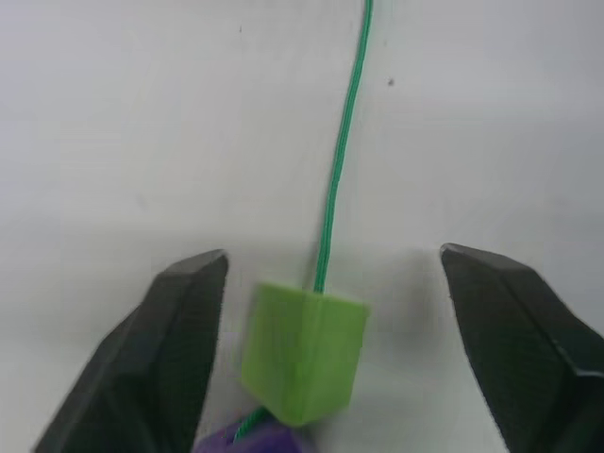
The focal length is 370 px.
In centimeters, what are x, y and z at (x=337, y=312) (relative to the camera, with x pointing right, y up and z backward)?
(0.8, -2.1, -9.1)

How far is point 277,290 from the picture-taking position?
0.311 ft

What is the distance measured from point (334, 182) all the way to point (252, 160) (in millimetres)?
25

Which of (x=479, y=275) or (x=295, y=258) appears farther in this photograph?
(x=295, y=258)

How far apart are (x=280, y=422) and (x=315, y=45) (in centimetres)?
10.8

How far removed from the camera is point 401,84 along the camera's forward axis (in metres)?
0.115

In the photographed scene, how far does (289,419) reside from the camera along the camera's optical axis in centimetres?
8.2

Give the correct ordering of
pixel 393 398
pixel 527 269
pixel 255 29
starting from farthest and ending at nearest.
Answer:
pixel 255 29
pixel 393 398
pixel 527 269

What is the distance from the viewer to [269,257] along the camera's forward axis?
10.6 cm

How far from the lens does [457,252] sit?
0.091 metres

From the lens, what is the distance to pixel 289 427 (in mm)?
86

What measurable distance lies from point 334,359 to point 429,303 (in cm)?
3.2

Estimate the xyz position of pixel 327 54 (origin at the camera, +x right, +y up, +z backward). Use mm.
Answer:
(8, 54, -117)

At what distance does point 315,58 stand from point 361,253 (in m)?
0.063

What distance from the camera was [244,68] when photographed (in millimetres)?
116

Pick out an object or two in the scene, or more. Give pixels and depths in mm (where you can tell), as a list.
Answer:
- purple block (260,440)
- light green block (304,352): 85 mm

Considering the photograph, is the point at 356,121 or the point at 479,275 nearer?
the point at 479,275

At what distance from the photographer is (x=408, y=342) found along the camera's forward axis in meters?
0.101
